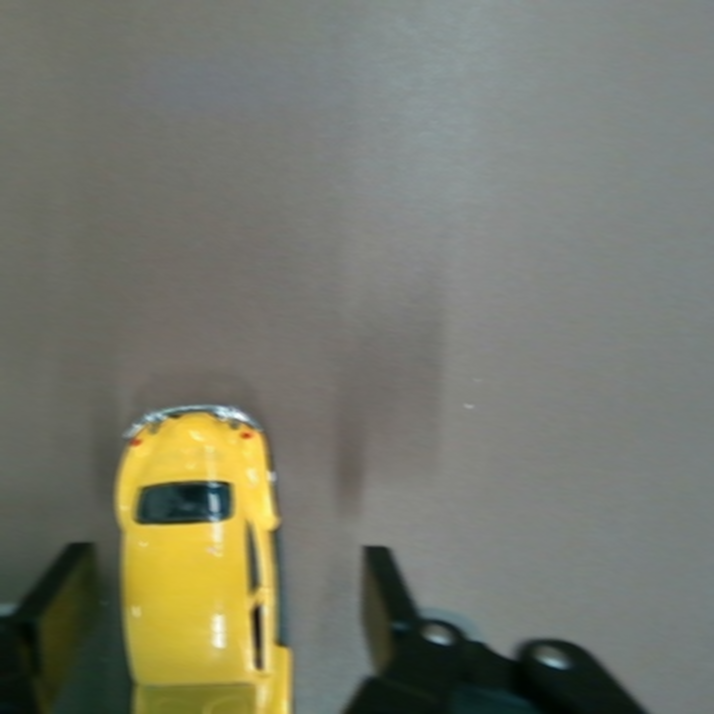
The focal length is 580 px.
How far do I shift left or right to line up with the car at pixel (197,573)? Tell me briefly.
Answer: From here, 0.9 centimeters left.
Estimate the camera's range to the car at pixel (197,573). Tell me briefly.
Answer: Around 15.2 centimeters.
